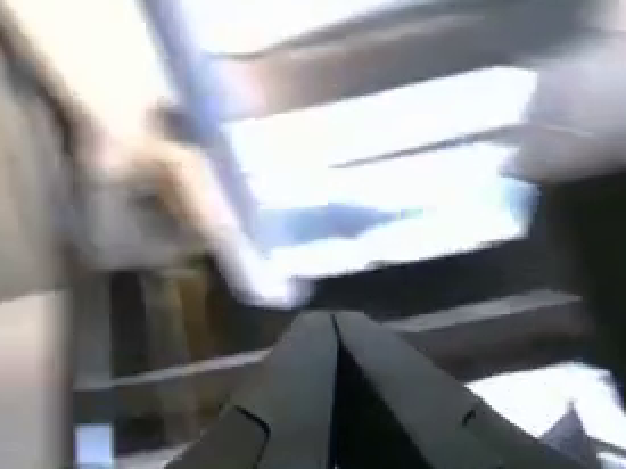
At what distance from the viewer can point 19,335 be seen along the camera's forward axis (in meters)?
1.920

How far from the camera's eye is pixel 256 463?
0.063 metres

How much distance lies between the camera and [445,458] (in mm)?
64

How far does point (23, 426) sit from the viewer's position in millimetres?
1801

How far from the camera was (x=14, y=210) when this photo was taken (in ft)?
5.814

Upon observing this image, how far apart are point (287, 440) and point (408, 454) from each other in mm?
11

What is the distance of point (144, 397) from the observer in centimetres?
187.8

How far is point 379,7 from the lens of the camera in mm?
1035

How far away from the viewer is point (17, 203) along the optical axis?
5.761 ft

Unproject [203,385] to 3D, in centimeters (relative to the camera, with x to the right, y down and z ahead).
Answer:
(-29.0, 39.7, 192.9)

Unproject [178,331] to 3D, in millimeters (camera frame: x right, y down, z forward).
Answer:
(-369, 263, 1995)

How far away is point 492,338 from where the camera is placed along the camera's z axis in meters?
1.904

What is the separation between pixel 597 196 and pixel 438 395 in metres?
0.948

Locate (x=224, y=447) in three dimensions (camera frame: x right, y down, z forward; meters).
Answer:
(-0.008, 0.019, 0.065)
